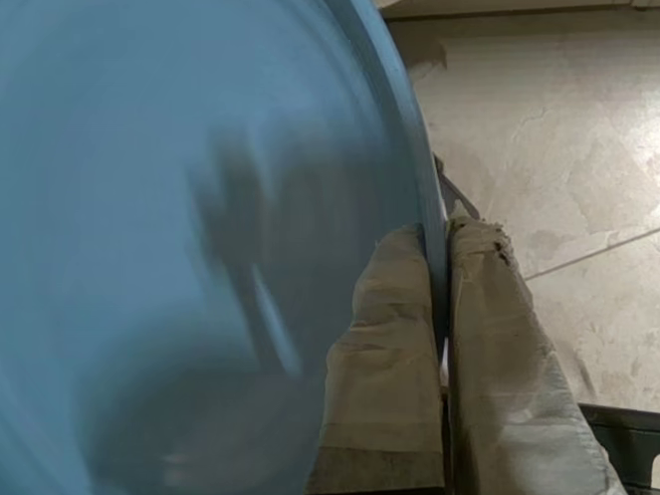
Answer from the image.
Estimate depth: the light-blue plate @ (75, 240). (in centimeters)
18.8 centimeters

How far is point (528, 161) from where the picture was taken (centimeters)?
65.9 centimeters

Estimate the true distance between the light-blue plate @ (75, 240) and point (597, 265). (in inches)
22.7 inches

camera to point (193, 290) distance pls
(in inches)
7.0 inches

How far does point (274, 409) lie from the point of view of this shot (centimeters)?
17.0 centimeters

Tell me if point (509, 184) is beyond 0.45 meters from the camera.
yes

